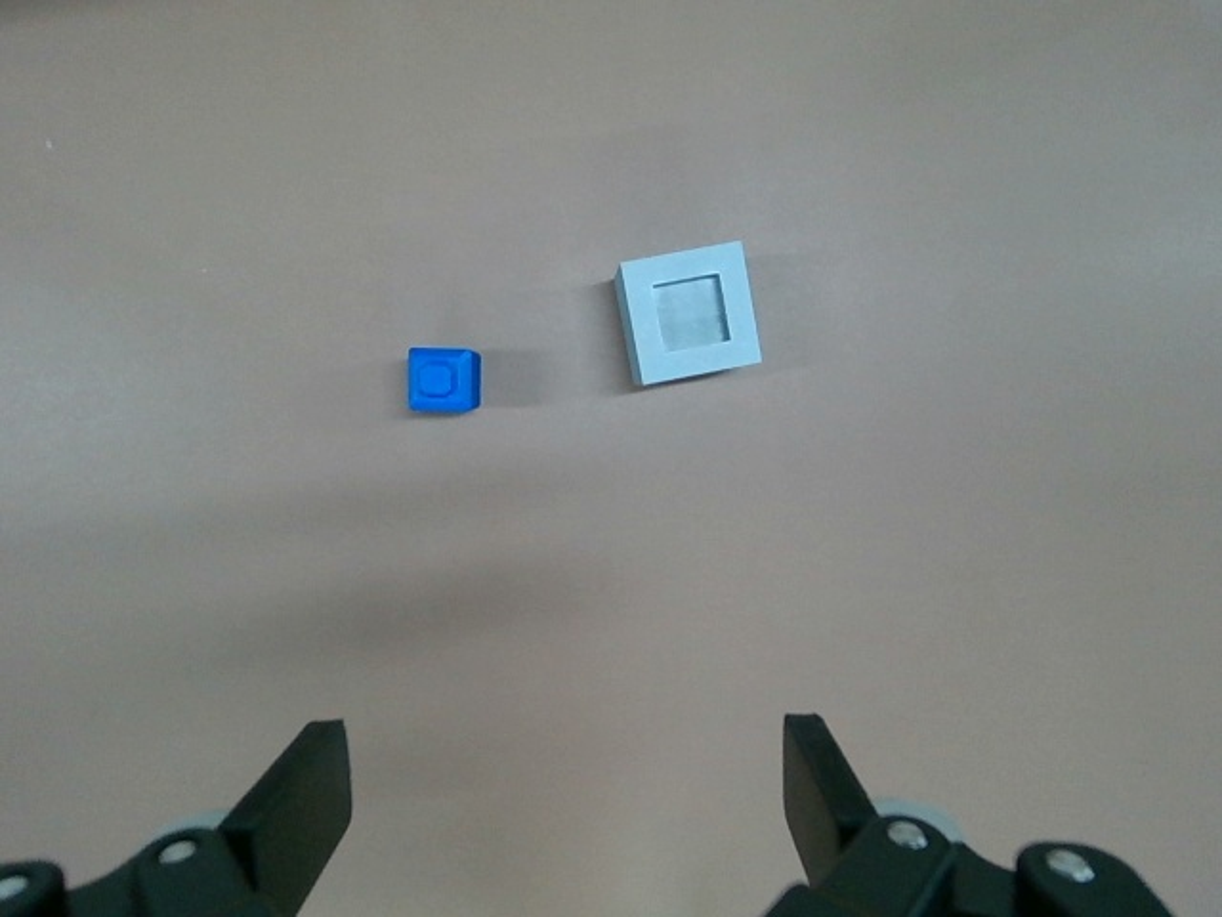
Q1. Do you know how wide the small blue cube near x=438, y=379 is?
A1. It's about 2.1 inches across.

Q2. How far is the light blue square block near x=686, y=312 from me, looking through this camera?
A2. Close to 21.3 inches.

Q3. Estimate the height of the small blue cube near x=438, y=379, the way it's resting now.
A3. It stands 3.1 inches high.

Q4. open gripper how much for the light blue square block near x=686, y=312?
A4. Looks like 3.8 inches.

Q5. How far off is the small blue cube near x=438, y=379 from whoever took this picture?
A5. Roughly 20.9 inches from the viewpoint.

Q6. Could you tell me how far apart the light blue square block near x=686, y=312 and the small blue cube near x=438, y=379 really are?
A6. Somewhere around 7.4 inches.

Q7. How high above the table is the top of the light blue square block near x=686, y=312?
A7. Its top is 3.2 inches up.

